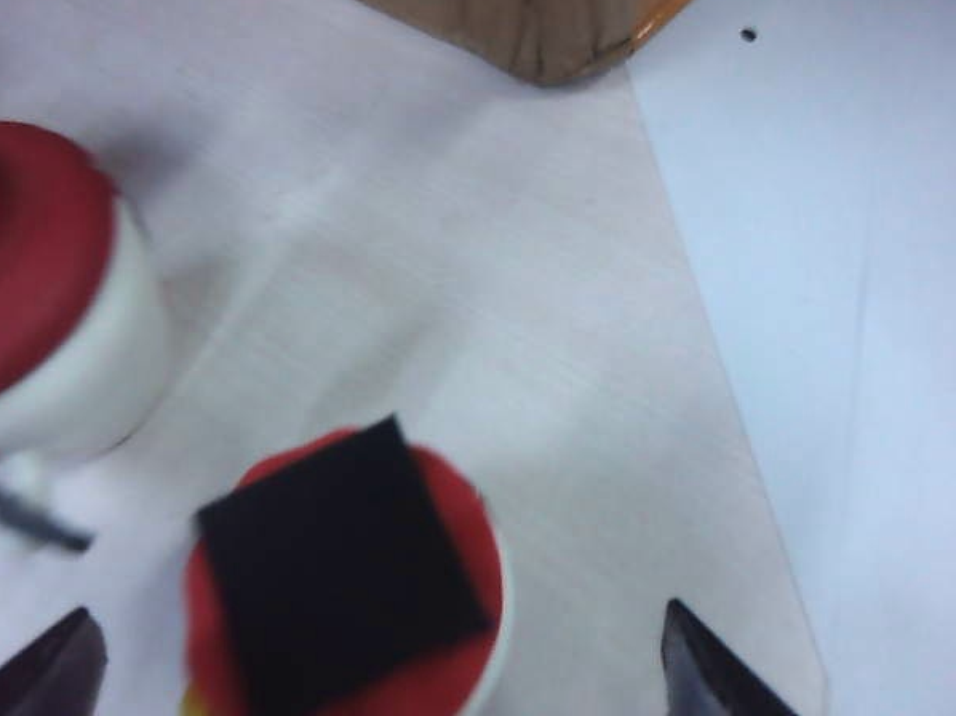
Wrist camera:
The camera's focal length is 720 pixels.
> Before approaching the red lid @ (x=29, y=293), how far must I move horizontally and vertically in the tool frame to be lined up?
6.5 centimeters to the left, 2.2 centimeters up
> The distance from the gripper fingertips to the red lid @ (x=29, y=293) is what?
8.2 centimeters
